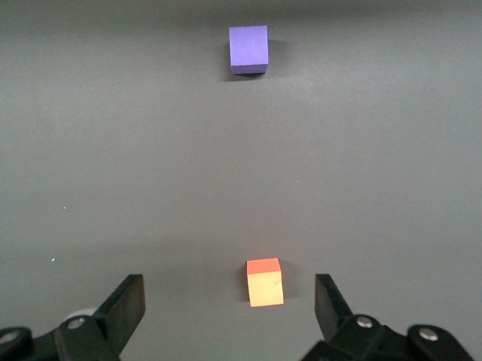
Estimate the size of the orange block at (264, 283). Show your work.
True size ≈ 8.0 cm
Opposite edges: (262, 259), (267, 304)
Apparent size = √((267 − 262)² + (304 − 259)²) = 45 px
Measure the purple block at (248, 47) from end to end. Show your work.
True size ≈ 7.2 cm
Opposite edges: (248, 26), (250, 72)
Apparent size = √((250 − 248)² + (72 − 26)²) = 46 px
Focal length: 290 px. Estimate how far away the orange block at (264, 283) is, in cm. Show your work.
Distance = focal length × true size / apparent size = 290 × 8.0 / 45 = 51.6 cm
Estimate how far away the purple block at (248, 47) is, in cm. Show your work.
Distance = focal length × true size / apparent size = 290 × 7.2 / 46 = 45.4 cm
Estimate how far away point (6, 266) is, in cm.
58.3
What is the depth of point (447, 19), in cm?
51.4
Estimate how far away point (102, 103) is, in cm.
53.9
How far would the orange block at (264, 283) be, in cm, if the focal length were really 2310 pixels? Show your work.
Distance = focal length × true size / apparent size = 2310 × 8.0 / 45 = 410.7 cm
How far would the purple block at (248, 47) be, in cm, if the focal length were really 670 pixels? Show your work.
Distance = focal length × true size / apparent size = 670 × 7.2 / 46 = 104.9 cm
